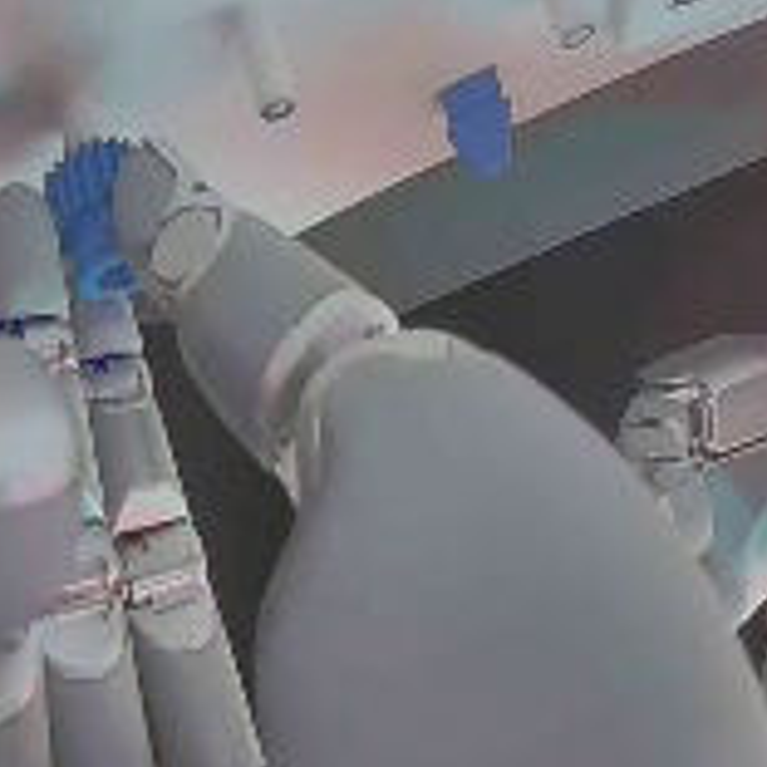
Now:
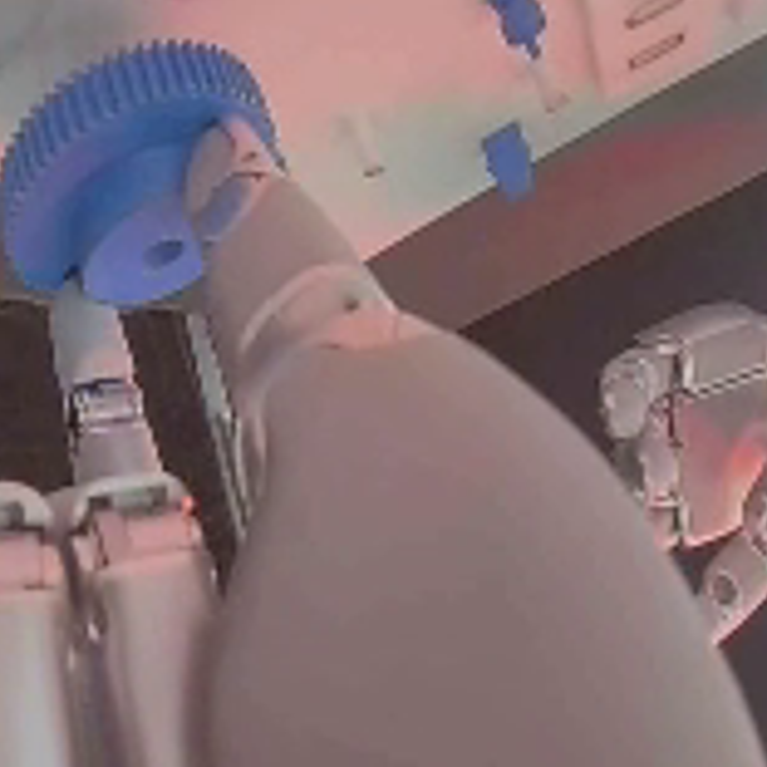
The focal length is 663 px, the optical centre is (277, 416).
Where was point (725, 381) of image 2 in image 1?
[755, 439]
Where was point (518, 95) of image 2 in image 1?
[514, 21]
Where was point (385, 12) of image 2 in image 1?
out of view
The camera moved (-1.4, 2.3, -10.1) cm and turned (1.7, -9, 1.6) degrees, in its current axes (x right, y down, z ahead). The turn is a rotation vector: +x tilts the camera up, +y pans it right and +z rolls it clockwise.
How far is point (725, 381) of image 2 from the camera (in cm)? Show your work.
Match in image 1: (755, 439)
Lens distortion: too large to triangulate
Depth ~ 25.9 cm
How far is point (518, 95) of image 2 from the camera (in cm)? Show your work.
Match in image 1: (514, 21)
Lens distortion: too large to triangulate
Depth ~ 25.8 cm
